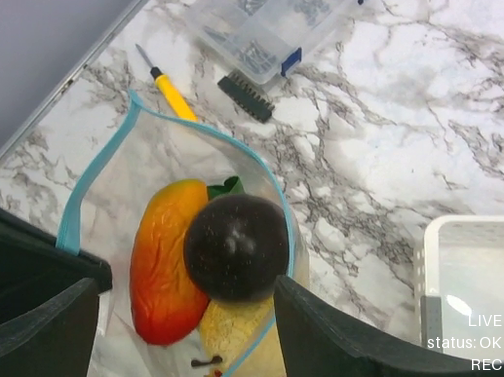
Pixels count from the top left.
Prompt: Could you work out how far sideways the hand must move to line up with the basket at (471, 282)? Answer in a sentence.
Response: Compared with the fingertips, the basket at (471, 282) sits off to the side by 26.4 cm right.

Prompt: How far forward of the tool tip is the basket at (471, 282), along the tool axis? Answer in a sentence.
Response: In the gripper's forward direction, the gap from the tips to the basket at (471, 282) measures 11.4 cm.

